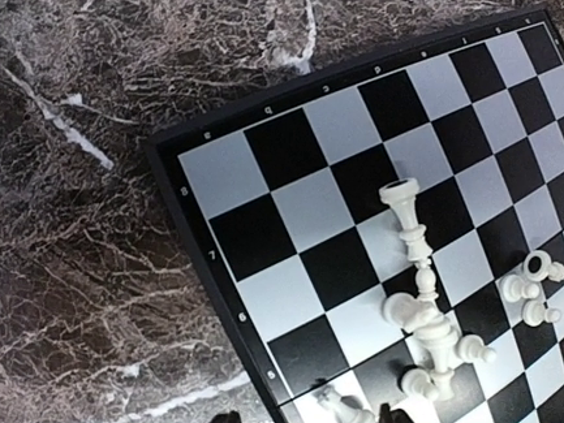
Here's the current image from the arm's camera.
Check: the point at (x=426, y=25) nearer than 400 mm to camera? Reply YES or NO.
YES.
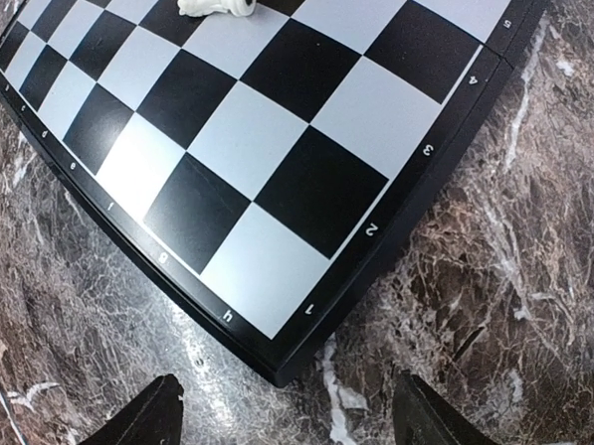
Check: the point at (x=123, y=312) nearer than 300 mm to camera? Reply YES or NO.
YES.
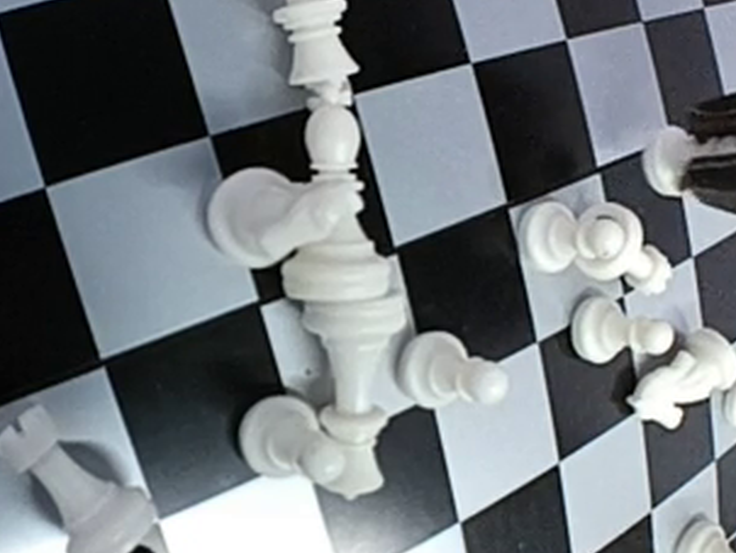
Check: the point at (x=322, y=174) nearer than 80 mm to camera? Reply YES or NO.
NO.
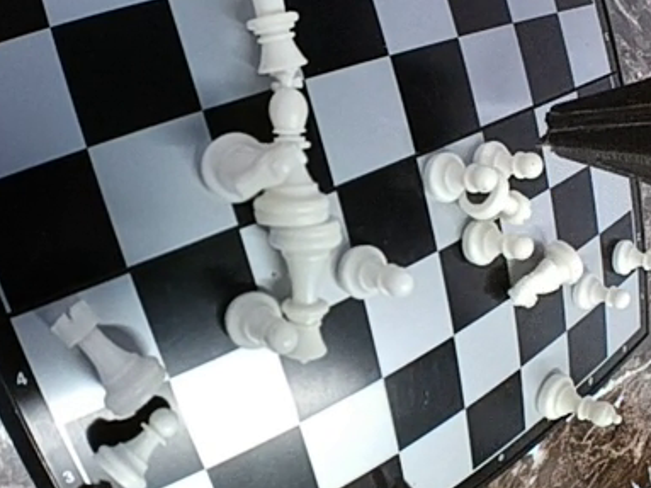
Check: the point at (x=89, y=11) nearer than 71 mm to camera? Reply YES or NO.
NO.
